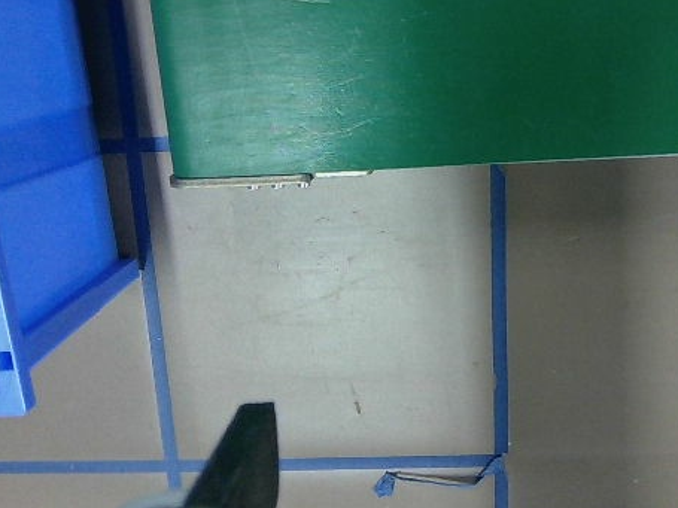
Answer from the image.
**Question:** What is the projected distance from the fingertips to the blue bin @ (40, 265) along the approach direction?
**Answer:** approximately 214 millimeters

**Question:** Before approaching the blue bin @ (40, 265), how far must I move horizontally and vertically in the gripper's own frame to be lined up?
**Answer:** 233 millimeters left and 21 millimeters down

